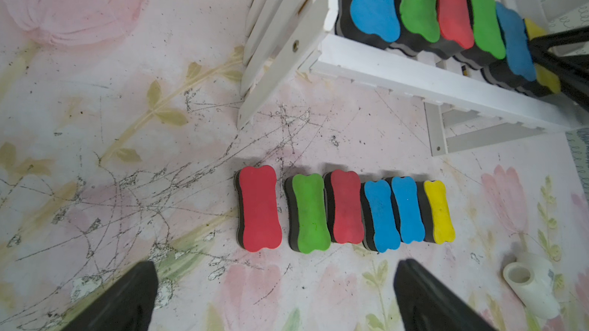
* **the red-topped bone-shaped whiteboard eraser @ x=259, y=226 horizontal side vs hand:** left
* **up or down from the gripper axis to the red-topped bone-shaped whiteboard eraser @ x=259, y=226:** down
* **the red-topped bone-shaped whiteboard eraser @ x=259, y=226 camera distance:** 9.0in
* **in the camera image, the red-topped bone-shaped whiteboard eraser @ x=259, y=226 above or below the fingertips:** above
